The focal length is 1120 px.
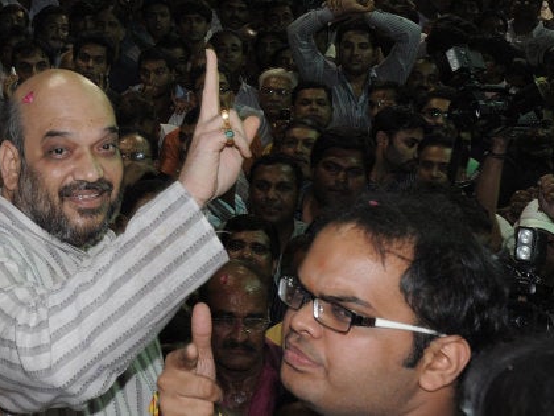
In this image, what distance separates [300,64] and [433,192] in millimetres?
5286

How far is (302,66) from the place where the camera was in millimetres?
7385

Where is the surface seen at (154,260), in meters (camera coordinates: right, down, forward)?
(-0.20, 0.09, 1.88)

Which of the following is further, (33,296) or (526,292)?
(526,292)

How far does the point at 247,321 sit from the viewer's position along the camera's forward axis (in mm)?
3769

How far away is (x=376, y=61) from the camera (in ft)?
24.9

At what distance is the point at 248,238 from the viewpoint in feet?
16.2

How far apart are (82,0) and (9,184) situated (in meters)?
7.11

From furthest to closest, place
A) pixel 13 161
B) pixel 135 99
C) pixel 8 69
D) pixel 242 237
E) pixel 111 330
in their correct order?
pixel 8 69 → pixel 135 99 → pixel 242 237 → pixel 13 161 → pixel 111 330

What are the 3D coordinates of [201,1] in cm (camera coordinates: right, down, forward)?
(-62, -169, 920)

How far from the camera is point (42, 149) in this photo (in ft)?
7.56

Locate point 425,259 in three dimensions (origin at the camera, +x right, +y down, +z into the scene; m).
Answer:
(0.25, 0.09, 1.92)

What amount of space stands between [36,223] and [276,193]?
3315 mm

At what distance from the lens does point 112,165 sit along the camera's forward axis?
234cm

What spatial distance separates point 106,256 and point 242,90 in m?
6.10

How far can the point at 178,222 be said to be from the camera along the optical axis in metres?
1.91

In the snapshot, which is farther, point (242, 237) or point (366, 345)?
point (242, 237)

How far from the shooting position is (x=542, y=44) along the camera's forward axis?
9.88 m

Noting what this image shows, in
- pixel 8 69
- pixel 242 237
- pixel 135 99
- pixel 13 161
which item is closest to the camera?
pixel 13 161

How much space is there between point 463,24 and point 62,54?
2.94 meters

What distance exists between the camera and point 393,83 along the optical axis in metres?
7.18

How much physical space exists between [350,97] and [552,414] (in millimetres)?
6023

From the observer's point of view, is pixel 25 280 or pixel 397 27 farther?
pixel 397 27
